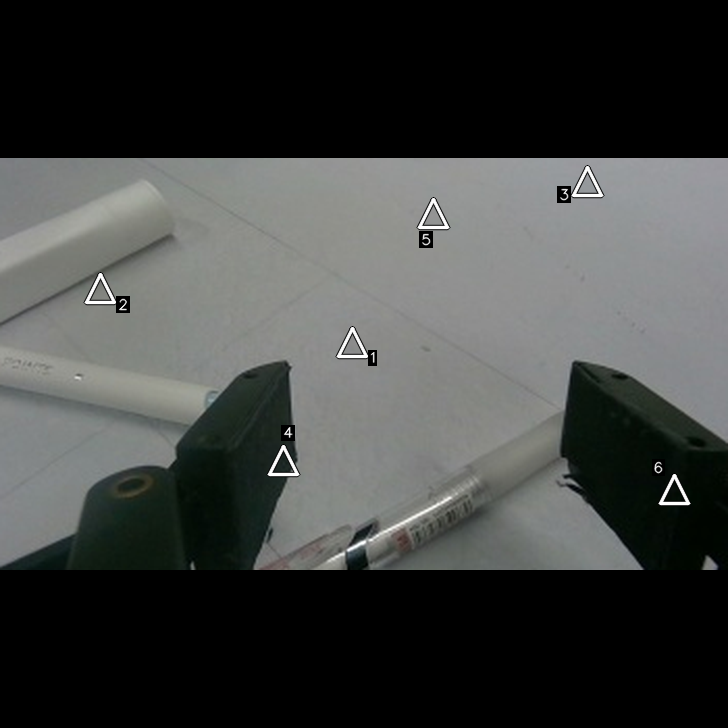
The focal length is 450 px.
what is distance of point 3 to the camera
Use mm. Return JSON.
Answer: {"value_mm": 247}
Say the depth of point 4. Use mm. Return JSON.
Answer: {"value_mm": 94}
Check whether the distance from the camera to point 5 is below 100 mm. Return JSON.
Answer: {"value": false}
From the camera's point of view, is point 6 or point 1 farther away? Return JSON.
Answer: {"value": "point 1"}
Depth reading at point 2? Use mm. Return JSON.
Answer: {"value_mm": 190}
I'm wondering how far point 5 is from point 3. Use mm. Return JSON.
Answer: {"value_mm": 96}
